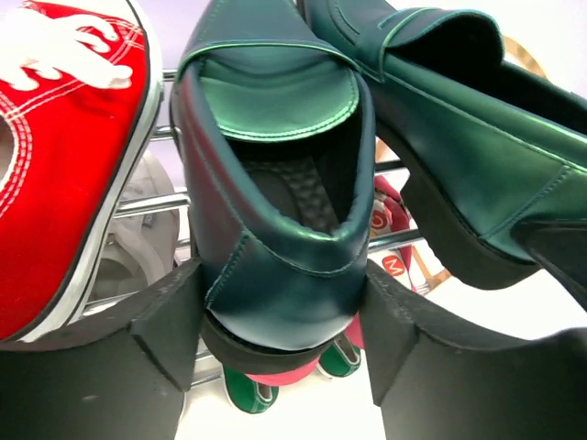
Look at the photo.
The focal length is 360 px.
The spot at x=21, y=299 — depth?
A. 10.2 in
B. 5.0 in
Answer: B. 5.0 in
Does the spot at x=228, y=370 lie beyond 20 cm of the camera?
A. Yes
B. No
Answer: A. Yes
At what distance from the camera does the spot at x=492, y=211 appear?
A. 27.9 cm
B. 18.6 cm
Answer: B. 18.6 cm
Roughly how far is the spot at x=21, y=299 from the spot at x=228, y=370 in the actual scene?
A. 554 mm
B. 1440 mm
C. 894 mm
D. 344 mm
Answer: D. 344 mm
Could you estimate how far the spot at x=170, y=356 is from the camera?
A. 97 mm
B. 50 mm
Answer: A. 97 mm
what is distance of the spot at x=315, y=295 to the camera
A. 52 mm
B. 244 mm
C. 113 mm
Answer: C. 113 mm
